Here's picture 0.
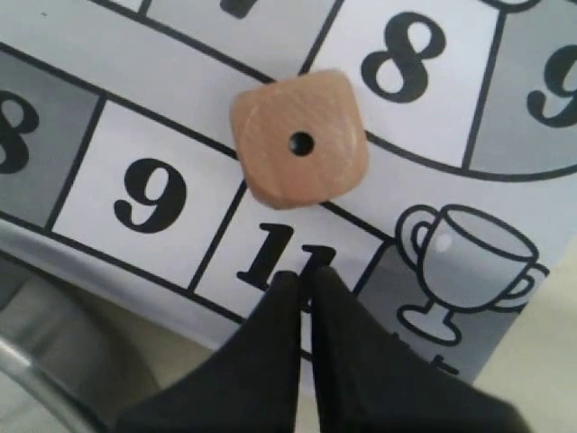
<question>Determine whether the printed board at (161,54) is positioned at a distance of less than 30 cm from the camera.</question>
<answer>yes</answer>
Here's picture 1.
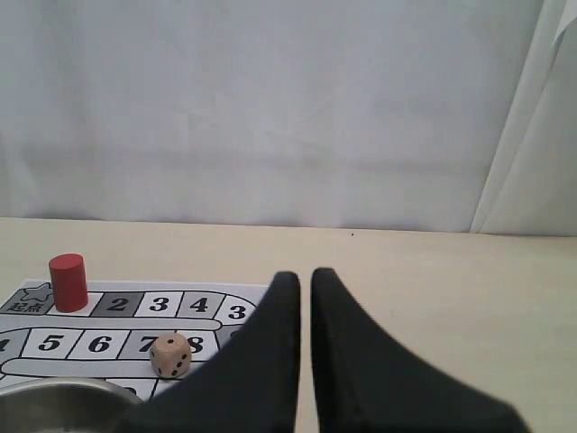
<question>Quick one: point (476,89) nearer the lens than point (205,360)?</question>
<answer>no</answer>
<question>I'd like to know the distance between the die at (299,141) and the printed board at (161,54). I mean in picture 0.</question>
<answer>Straight line: 5.2 cm.</answer>
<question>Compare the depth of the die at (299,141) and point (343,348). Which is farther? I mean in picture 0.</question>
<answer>Looks like the die at (299,141).</answer>
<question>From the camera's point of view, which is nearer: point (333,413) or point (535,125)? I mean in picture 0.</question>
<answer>Point (333,413) is the nearer one.</answer>
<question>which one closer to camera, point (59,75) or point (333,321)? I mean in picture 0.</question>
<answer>That's point (333,321).</answer>
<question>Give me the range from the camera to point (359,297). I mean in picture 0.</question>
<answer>Roughly 14.1 cm.</answer>
